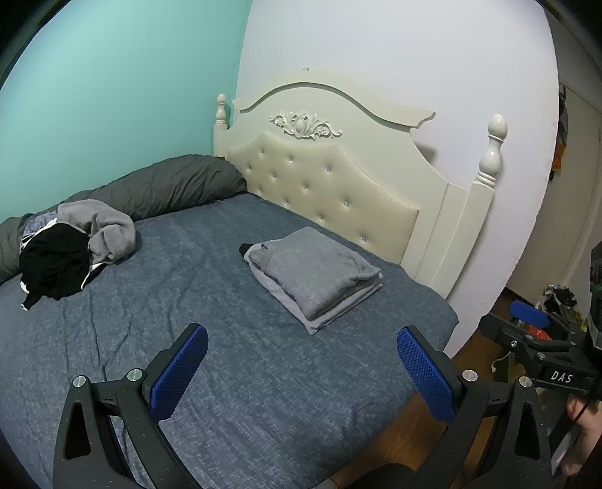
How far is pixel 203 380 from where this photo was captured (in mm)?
385

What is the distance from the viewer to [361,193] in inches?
29.85

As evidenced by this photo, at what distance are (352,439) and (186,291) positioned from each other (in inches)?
21.68

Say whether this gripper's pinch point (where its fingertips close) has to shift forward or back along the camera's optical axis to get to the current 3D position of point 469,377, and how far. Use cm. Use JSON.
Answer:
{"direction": "back", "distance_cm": 6.7}

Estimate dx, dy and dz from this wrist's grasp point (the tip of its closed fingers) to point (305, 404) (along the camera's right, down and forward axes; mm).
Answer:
(7, 243, 238)

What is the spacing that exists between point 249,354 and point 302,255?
0.975ft

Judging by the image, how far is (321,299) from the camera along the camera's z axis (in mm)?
508

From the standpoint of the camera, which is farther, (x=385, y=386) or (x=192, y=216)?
(x=192, y=216)

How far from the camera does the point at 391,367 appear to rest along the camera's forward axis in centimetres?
44.3

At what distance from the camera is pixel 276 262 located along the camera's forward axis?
2.004 ft

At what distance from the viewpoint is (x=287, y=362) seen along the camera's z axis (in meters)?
0.45

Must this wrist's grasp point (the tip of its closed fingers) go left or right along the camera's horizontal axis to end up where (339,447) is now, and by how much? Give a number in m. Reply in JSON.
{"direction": "right", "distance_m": 0.067}

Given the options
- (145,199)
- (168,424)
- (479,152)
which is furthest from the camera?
(145,199)

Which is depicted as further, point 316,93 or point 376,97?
point 316,93

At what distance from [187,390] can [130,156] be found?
125.1 centimetres

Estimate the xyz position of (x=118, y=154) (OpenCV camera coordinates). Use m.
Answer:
(-1.013, -0.558, 0.887)

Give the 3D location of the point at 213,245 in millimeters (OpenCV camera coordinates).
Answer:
(-313, -35, 785)

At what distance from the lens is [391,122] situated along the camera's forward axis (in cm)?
59.4

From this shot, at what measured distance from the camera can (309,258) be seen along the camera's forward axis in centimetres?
62.2

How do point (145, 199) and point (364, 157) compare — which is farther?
point (145, 199)

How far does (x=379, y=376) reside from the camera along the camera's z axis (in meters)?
0.42

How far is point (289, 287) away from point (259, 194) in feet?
2.34

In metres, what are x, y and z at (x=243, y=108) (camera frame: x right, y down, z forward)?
(-0.303, -0.763, 0.999)

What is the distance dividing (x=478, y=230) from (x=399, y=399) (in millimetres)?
492

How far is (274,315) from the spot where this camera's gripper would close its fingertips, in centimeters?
45.0

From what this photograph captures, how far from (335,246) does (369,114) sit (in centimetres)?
45.2

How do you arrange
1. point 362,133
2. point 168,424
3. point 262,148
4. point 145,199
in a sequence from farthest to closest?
point 262,148 → point 145,199 → point 362,133 → point 168,424
